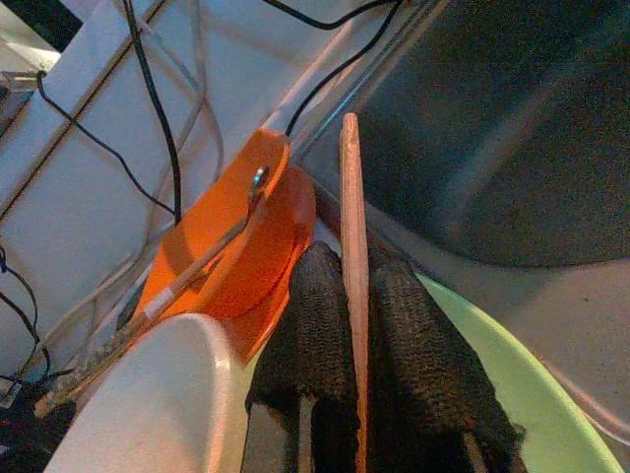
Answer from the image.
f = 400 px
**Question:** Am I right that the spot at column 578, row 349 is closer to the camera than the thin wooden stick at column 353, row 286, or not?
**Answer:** No

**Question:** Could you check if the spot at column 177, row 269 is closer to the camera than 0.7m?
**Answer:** Yes

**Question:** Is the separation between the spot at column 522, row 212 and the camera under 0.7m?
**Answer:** Yes

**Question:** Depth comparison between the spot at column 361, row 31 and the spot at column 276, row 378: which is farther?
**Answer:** The spot at column 361, row 31

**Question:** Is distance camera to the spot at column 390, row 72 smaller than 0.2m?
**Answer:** No

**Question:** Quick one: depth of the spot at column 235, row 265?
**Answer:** Approximately 0.232m

